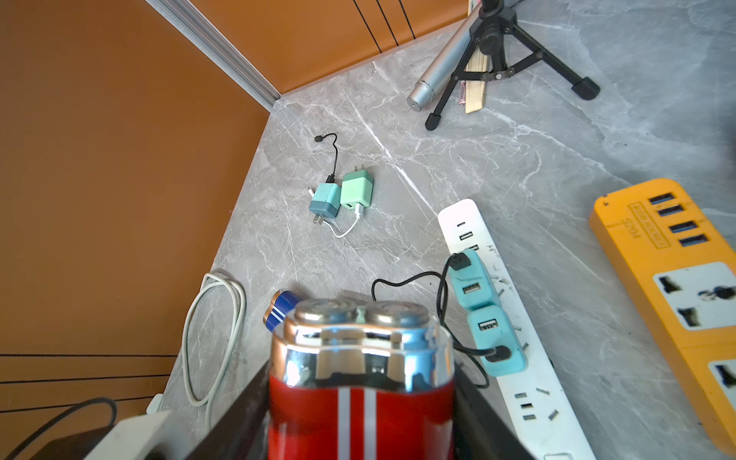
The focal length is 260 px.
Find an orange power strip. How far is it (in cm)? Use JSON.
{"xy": [650, 216], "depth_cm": 18.5}
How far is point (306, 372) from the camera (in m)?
0.07
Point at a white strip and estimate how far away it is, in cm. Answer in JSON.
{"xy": [369, 400], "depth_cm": 6.3}
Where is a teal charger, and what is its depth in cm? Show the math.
Location: (489, 323)
Endpoints: (467, 321), (501, 307)
Span in pixels = √((501 - 467)² + (321 - 307)²) = 37 px
True span ≈ 2.5 cm
Distance from the camera = focal length × true span / span in pixels = 260 × 2.5 / 37 = 17.6 cm
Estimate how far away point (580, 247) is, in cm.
22.4
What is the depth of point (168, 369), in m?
0.54
